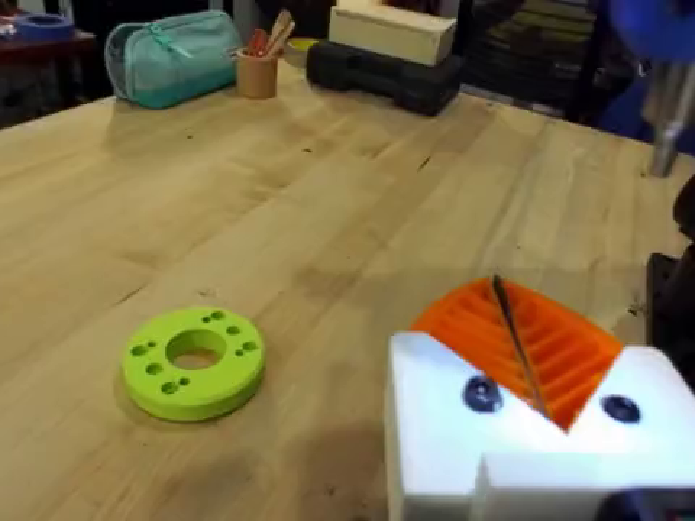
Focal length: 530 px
[request] Is the spot at pixel <458, 141> less than 500 millimetres away from where the picture was taken? Return JSON.
[reply] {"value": false}
[request] Under 1000 millimetres from the camera, the spot at pixel <201, 146>? Return JSON.
[reply] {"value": true}
[request] What's the straight distance from the spot at pixel <475, 204> over to the spot at pixel <128, 210> in mm? A rough figure will do. Return JSON.
[reply] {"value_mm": 393}
